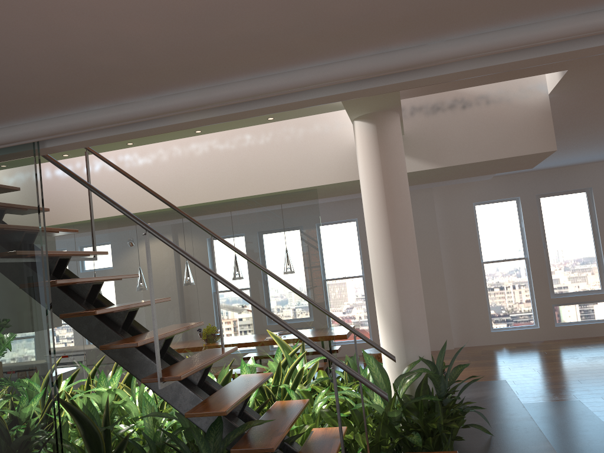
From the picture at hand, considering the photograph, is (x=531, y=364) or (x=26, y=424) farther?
(x=531, y=364)

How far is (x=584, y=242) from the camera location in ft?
27.4

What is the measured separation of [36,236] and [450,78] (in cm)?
186

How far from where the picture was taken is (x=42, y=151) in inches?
94.9

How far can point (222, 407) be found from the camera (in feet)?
7.79

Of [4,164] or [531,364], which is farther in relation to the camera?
[531,364]

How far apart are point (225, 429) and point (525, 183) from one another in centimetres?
737

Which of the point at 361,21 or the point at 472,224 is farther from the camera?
the point at 472,224

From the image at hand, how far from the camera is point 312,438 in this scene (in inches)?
110

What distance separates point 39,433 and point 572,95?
423cm

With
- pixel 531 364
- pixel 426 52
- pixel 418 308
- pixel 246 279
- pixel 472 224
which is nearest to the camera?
pixel 426 52

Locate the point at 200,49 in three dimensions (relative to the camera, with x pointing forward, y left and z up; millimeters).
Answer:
(1705, 330, 576)

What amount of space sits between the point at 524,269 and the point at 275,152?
5.73 m

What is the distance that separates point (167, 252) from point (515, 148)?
3.11 metres

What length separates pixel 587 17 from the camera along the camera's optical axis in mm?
1736

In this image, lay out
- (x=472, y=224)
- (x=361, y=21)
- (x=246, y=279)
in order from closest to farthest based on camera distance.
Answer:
(x=361, y=21) < (x=246, y=279) < (x=472, y=224)

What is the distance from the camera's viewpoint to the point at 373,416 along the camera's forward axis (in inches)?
143

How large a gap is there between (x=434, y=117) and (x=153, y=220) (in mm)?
2656

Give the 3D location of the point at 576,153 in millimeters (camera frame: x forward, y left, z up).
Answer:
(7126, -3741, 992)

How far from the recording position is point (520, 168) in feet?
15.7

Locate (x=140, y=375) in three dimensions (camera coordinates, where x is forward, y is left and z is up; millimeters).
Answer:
(2669, 823, -760)

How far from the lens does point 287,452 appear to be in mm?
2675

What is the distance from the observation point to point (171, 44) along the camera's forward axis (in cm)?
164
